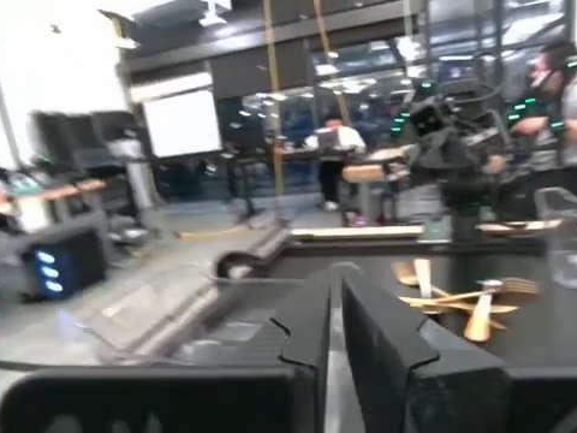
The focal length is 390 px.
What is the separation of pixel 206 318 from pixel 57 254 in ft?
9.350

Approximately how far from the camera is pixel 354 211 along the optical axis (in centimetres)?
266.4

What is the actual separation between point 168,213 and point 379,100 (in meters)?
3.158

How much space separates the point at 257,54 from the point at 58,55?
2.067 metres

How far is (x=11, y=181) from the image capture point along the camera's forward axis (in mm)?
3263

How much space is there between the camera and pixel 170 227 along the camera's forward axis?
189.06 inches

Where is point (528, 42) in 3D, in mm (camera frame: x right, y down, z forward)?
(2352, -1704, 3739)

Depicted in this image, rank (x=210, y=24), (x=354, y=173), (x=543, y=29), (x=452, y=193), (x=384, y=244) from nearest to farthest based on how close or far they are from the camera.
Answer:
(x=452, y=193) < (x=384, y=244) < (x=354, y=173) < (x=543, y=29) < (x=210, y=24)

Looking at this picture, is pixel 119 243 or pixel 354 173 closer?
pixel 354 173

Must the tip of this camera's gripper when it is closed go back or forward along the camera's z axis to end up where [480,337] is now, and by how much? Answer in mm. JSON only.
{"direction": "forward", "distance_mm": 311}

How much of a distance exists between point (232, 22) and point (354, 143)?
6.544 ft

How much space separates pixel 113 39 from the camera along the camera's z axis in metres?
4.637

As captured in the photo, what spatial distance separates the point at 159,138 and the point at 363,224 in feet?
10.422

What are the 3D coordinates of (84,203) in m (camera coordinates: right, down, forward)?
(-1.886, -0.116, 3.636)

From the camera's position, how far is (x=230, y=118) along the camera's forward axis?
14.850 ft

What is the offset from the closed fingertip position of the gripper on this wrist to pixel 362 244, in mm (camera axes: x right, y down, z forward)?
(132, 35, 652)

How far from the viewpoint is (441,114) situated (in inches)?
22.12

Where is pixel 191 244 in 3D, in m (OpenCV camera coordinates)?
(-0.983, 0.288, 3.987)

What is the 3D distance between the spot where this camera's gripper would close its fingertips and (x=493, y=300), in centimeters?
47.3

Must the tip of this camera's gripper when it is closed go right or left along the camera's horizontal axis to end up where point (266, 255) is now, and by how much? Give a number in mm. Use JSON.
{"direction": "left", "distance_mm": 56}

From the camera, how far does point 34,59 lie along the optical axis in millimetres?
3848

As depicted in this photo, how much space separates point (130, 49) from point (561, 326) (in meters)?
5.212

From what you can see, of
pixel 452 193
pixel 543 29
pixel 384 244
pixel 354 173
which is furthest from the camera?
pixel 543 29

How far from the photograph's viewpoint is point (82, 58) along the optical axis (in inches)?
168.57

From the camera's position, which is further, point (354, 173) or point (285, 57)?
point (285, 57)

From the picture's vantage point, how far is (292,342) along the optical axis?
2.55 inches
